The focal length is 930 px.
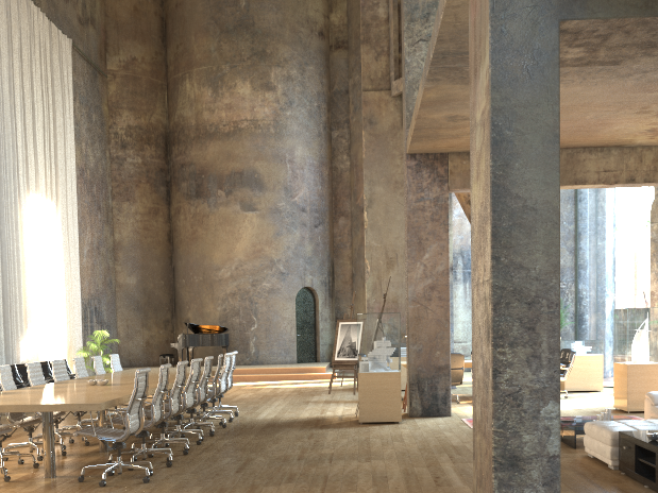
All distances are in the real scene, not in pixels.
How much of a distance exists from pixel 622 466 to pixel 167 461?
4.49 meters

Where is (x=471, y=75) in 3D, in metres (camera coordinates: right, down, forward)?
(1.06, -1.24, 7.28)

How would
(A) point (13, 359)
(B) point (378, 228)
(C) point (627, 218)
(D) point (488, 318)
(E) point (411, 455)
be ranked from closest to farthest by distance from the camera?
1. (D) point (488, 318)
2. (E) point (411, 455)
3. (A) point (13, 359)
4. (B) point (378, 228)
5. (C) point (627, 218)

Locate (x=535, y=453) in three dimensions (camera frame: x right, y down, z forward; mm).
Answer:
(1364, 1354, 6057)

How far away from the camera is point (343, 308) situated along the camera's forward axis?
95.8ft

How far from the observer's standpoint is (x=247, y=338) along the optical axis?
27.3 m

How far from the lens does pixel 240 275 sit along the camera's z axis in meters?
27.4

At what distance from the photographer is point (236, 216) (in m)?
27.6

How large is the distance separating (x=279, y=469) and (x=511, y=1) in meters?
4.71

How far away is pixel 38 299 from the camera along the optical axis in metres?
20.6

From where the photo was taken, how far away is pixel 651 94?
35.6 feet

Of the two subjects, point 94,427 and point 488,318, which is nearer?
point 488,318

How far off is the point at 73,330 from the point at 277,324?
21.7ft

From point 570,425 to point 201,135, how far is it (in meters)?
19.7

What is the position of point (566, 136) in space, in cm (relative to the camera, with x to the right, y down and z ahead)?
(319, -144, 1307)

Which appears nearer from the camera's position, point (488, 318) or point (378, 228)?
point (488, 318)

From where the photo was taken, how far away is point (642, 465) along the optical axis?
7.71 m

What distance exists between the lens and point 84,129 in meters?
25.6

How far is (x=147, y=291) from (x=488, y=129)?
75.6 ft

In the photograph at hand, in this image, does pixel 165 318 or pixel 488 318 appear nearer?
pixel 488 318

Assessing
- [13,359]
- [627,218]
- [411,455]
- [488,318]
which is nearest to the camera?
[488,318]

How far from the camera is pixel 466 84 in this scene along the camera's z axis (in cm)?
1020

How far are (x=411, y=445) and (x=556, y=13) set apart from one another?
551cm
